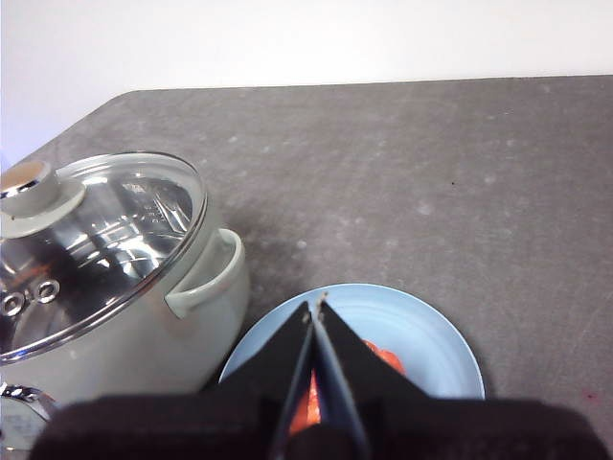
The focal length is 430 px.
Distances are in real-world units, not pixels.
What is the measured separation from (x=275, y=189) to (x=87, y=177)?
9.05 inches

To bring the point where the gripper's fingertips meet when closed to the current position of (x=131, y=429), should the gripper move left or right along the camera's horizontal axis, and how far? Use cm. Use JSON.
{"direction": "left", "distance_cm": 2.2}

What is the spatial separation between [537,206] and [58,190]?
445 millimetres

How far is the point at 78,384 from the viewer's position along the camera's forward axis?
0.28 metres

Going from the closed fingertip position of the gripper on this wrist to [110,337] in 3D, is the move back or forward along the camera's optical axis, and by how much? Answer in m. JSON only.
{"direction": "forward", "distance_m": 0.142}

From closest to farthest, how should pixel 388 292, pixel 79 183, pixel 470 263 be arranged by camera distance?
pixel 79 183
pixel 388 292
pixel 470 263

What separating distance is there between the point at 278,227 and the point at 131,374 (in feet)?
0.85

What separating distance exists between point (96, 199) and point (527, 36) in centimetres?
62.2

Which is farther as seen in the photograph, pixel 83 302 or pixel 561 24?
pixel 561 24

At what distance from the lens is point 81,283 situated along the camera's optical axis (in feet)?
1.39

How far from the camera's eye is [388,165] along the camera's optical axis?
57.1 cm

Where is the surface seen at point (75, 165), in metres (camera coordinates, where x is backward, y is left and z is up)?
(-0.427, 0.235, 0.063)

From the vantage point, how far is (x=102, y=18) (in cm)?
90.0

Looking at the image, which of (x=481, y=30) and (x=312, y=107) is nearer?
(x=481, y=30)

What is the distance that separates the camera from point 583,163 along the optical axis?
49.1 centimetres

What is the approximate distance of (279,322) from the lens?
0.39 metres

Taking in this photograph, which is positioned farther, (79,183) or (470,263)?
(470,263)

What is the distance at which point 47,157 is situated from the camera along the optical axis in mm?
818

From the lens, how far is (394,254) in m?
0.45

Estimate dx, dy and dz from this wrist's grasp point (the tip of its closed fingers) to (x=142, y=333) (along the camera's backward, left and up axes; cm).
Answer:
(-15.7, 11.5, -4.5)

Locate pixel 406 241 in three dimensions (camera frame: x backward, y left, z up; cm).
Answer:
(-45.9, -9.8, -1.3)

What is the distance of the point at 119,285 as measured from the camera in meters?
0.45

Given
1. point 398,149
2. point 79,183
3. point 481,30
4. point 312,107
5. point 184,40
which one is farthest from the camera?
point 184,40

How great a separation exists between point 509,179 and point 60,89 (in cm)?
107.3

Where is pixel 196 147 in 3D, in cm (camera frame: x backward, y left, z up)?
(-72.4, 19.7, 13.7)

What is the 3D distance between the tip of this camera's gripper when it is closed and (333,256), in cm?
33.1

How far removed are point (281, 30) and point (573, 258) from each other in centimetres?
61.7
